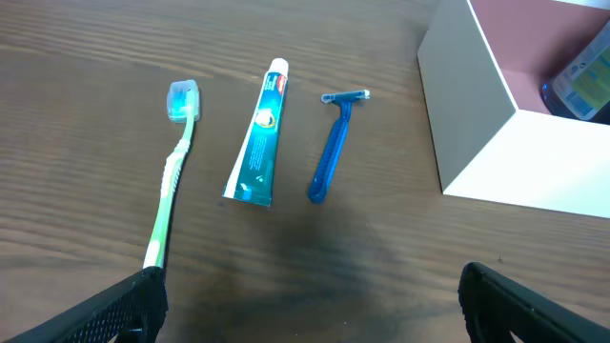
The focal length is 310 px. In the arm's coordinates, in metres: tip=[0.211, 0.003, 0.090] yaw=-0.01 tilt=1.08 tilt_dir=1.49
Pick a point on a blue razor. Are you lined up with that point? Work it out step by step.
Blue razor: at (341, 99)
Going straight down, the gripper lands at: (281, 333)
Offset right in the picture ≈ 0.045 m
Offset up in the picture ≈ 0.193 m
Picture right, in the arm's axes = (cos(yaw), sin(yaw)) = (cos(-0.01), sin(-0.01)) = (1.000, -0.010)
Picture up, in the arm's axes = (-sin(yaw), cos(yaw)) = (0.010, 1.000)
Move = offset right × picture right + offset up × picture up = 0.045 × (1.000, -0.010) + 0.193 × (0.010, 1.000) = (0.047, 0.193) m
Goal = tip + move = (0.211, 0.003) + (0.047, 0.193) = (0.258, 0.196) m
Length of the move = √(0.047² + 0.193²) = 0.199 m
Lined up (within 0.02 m)? 0.199 ≥ 0.02, so no
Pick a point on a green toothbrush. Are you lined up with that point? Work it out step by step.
Green toothbrush: at (183, 95)
Going straight down, the gripper lands at: (281, 333)
Offset right in the picture ≈ -0.092 m
Offset up in the picture ≈ 0.173 m
Picture right, in the arm's axes = (cos(yaw), sin(yaw)) = (cos(-0.01), sin(-0.01)) = (1.000, -0.010)
Picture up, in the arm's axes = (-sin(yaw), cos(yaw)) = (0.010, 1.000)
Move = offset right × picture right + offset up × picture up = -0.092 × (1.000, -0.010) + 0.173 × (0.010, 1.000) = (-0.090, 0.174) m
Goal = tip + move = (0.211, 0.003) + (-0.090, 0.174) = (0.121, 0.177) m
Length of the move = √((-0.090)² + 0.174²) = 0.196 m
Lined up (within 0.02 m)? 0.196 ≥ 0.02, so no
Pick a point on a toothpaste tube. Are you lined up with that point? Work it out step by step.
Toothpaste tube: at (249, 187)
Going straight down, the gripper lands at: (281, 333)
Offset right in the picture ≈ -0.029 m
Offset up in the picture ≈ 0.091 m
Picture right, in the arm's axes = (cos(yaw), sin(yaw)) = (cos(-0.01), sin(-0.01)) = (1.000, -0.010)
Picture up, in the arm's axes = (-sin(yaw), cos(yaw)) = (0.010, 1.000)
Move = offset right × picture right + offset up × picture up = -0.029 × (1.000, -0.010) + 0.091 × (0.010, 1.000) = (-0.028, 0.091) m
Goal = tip + move = (0.211, 0.003) + (-0.028, 0.091) = (0.183, 0.094) m
Length of the move = √((-0.028)² + 0.091²) = 0.095 m
Lined up (within 0.02 m)? 0.095 ≥ 0.02, so no
